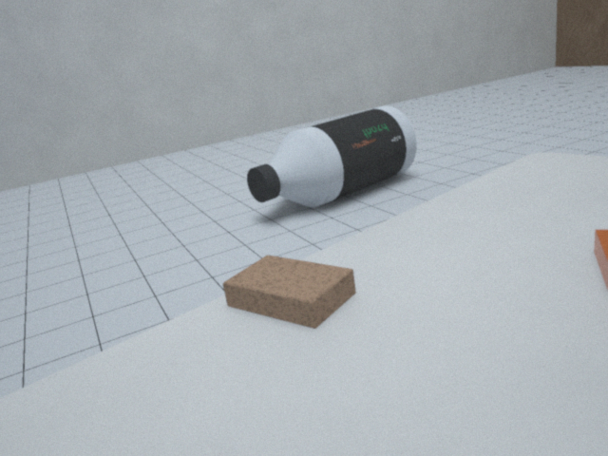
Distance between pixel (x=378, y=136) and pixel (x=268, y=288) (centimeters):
23.0 centimetres
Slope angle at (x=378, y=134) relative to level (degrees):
59 deg
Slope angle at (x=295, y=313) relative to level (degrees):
90 deg
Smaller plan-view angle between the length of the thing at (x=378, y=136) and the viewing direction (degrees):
53 deg
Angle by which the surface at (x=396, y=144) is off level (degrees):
83 deg
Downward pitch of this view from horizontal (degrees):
20 deg
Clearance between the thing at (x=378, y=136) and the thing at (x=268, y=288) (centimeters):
9.9 centimetres
